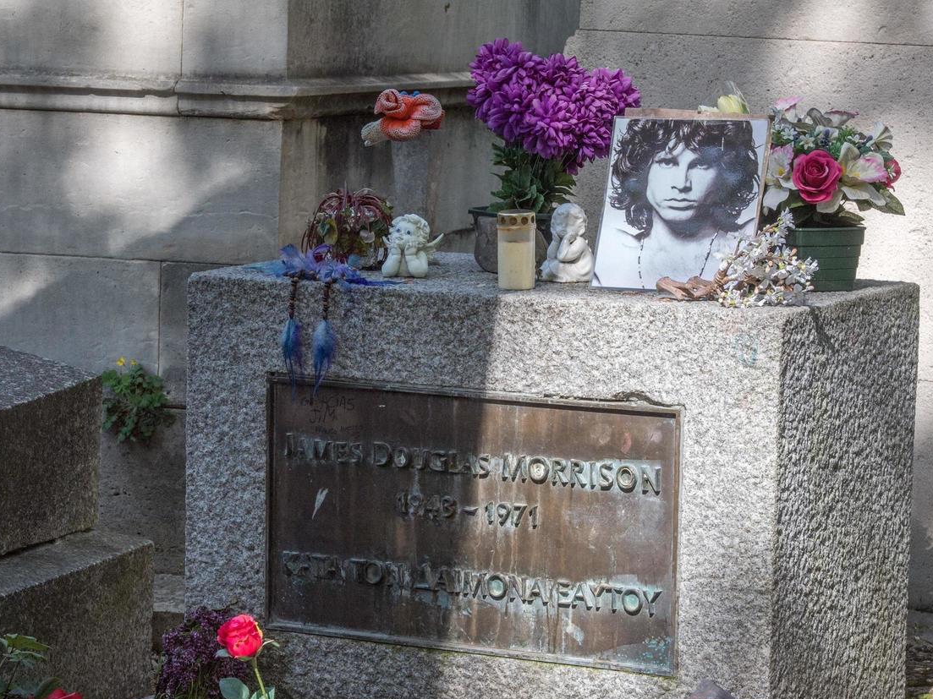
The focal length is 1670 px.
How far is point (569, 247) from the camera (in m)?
3.998
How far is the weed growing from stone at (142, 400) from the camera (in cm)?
635.5
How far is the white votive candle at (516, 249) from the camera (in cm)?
386.7
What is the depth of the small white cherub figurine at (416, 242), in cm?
405.1
